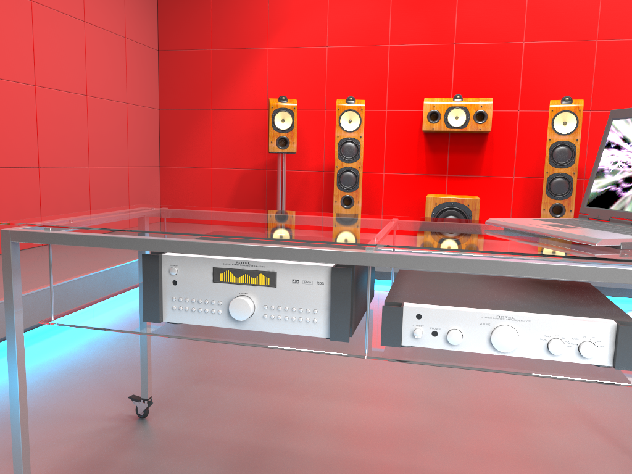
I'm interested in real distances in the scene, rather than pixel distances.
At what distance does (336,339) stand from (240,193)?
381 cm

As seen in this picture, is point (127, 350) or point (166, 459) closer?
point (166, 459)

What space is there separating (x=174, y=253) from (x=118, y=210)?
16.2 inches

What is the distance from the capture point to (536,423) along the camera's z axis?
5.88 feet

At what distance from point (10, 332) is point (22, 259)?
83.5 inches

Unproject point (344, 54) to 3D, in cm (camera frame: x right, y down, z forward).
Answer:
(23, -146, 439)

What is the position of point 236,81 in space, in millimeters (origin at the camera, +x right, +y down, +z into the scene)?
(-670, -1316, 4622)

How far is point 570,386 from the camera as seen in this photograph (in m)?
2.11

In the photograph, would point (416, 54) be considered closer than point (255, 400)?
No

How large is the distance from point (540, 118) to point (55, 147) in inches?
136

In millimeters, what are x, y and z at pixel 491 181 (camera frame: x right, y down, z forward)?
(1363, -429, 4250)

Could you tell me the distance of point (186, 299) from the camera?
1.11m

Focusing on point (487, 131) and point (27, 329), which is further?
point (487, 131)

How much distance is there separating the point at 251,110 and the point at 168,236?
1.31m

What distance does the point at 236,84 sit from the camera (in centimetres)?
463

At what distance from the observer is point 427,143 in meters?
4.32

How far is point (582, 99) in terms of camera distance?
3634 mm

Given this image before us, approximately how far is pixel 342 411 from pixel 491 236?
38.5 inches

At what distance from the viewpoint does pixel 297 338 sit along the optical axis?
43.1 inches

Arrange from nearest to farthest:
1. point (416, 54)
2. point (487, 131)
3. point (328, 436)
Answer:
point (328, 436), point (487, 131), point (416, 54)

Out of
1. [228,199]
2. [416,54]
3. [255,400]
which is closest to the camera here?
[255,400]

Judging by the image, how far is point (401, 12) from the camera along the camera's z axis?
4.24 m

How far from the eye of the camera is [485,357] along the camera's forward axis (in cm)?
102
